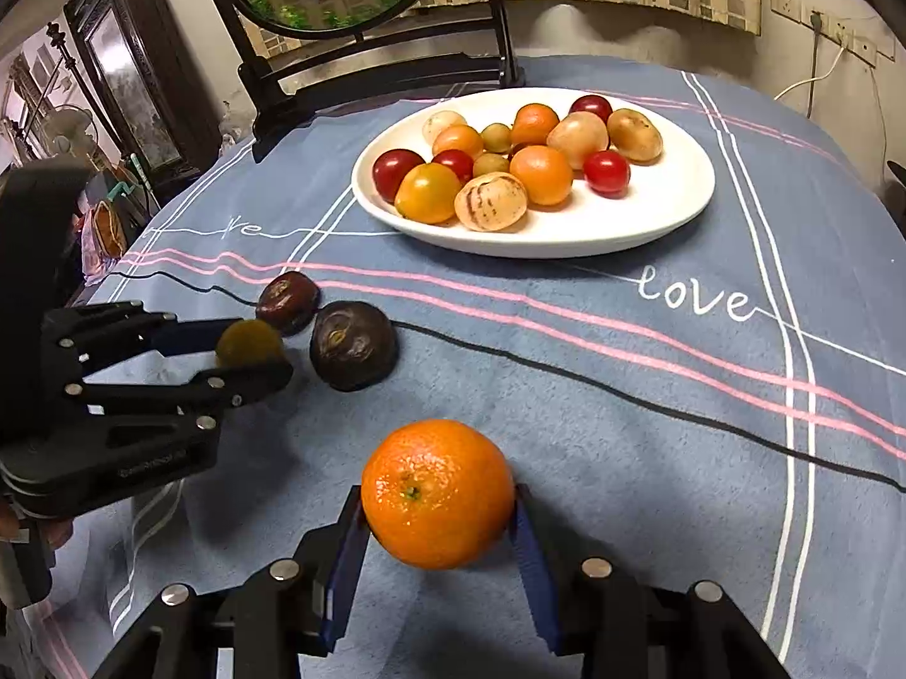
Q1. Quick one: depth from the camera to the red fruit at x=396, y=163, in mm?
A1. 217 mm

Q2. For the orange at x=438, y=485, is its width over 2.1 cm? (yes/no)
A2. yes

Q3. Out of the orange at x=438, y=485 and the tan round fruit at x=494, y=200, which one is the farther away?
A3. the tan round fruit

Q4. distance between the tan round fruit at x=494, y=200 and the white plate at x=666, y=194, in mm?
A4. 122 mm

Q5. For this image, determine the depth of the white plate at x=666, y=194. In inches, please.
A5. 7.8 in

